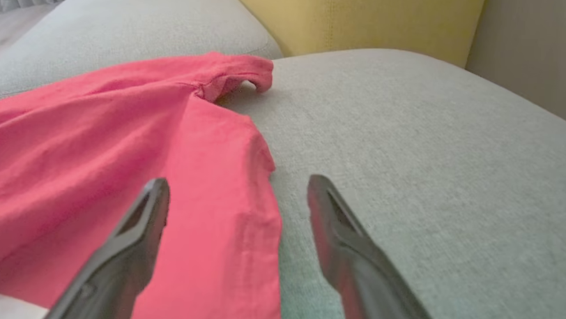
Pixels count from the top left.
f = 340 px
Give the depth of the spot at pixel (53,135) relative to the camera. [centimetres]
19.7 centimetres
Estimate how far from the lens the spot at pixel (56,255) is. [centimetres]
16.6 centimetres
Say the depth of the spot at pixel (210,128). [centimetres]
21.7 centimetres
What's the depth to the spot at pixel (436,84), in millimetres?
358 millimetres
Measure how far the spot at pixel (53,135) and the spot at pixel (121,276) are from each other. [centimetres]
17.2 centimetres
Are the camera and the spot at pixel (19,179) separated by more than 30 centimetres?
No
